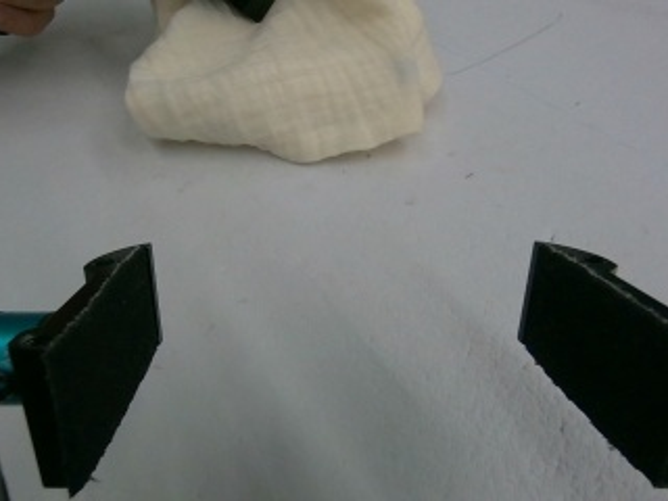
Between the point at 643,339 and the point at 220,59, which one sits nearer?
the point at 643,339

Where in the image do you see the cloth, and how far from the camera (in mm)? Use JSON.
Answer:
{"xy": [289, 84], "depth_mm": 186}

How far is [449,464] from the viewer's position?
127 mm

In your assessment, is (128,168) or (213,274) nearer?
(213,274)

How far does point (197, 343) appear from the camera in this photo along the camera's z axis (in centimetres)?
14.1

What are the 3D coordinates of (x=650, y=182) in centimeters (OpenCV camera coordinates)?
(13.5, -2.9, 20.7)

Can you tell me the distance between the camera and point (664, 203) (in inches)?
7.86

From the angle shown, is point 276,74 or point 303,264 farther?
point 276,74

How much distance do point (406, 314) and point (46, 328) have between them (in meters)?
0.114

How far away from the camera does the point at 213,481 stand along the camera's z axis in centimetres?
11.8

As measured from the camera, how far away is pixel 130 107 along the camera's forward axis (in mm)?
187

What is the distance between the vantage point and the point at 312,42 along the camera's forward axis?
0.644ft

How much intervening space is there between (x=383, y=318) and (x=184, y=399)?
6.8 centimetres

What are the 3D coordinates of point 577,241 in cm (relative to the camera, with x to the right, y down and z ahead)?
(9.2, -0.4, 18.2)

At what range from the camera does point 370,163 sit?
0.201 m

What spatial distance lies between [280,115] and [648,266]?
0.497 feet

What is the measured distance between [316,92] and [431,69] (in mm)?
68

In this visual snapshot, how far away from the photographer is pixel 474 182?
198mm
